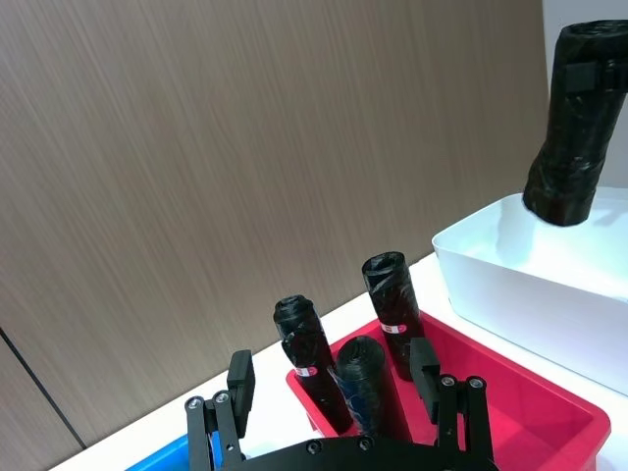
Input: Tell me the distance from the viewpoint to point column 223, row 408. Use centimeters.
Output: Roughly 15.8 cm
Input: need distance point column 306, row 159 to point column 39, row 74
Use centimeters.
Output: Roughly 33.8 cm
Input: what depth is point column 306, row 159 at
Use centimeters.
Output: Roughly 58.3 cm
Input: Depth check: which is nearer the camera, point column 512, row 444 or point column 154, row 92?
Output: Point column 512, row 444
Input: What's the distance to point column 546, row 423 from the camera position (centimeters)?
Output: Roughly 32.9 cm
Input: I'm wondering how far point column 512, row 444 is from point column 154, row 92. Use centimeters.
Output: Roughly 53.9 cm
Input: i need the depth for point column 471, row 363
Use centimeters.
Output: Roughly 39.3 cm
Input: Guess how far point column 39, row 74 is from the lens. Use centimeters.
Output: Roughly 41.9 cm
